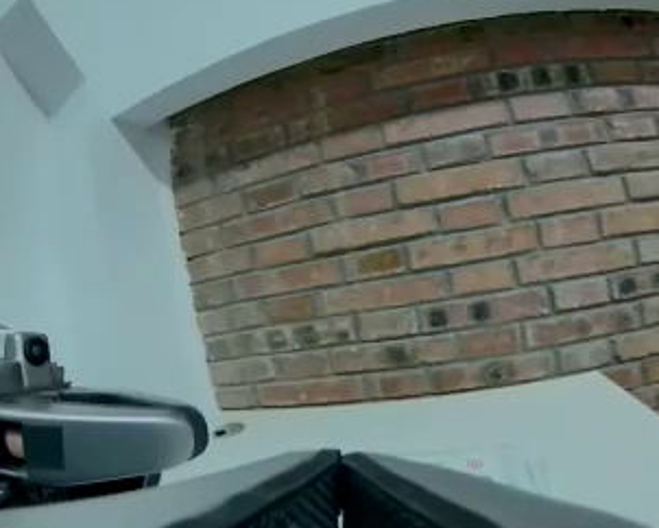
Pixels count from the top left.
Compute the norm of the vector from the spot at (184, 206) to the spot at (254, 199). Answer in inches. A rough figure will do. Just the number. 7
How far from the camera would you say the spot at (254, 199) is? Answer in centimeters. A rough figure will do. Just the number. 68
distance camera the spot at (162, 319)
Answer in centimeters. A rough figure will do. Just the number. 64
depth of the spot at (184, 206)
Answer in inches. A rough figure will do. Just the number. 29
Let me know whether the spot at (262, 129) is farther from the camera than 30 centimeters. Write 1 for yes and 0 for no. 1
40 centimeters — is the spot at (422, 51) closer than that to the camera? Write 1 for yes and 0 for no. 0
